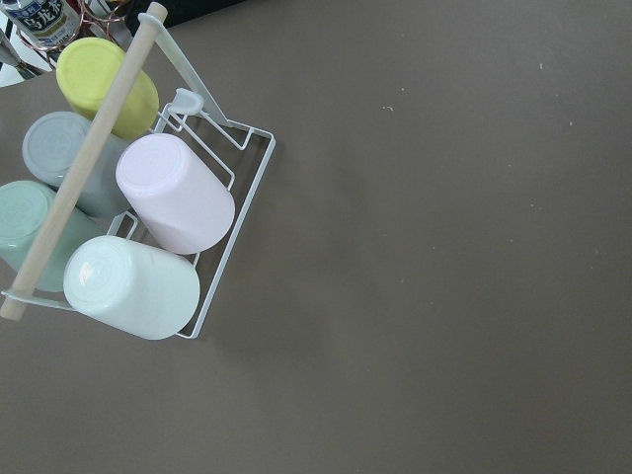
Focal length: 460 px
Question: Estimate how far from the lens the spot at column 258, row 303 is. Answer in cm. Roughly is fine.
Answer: 46 cm

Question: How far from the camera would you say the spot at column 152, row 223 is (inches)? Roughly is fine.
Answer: 14 in

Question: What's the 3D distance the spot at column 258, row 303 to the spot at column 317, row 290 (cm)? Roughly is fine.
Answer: 6 cm

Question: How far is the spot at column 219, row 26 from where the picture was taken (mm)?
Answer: 546 mm

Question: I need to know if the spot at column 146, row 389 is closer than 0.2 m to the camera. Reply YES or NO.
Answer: NO

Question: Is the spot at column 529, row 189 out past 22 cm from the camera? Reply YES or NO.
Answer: YES

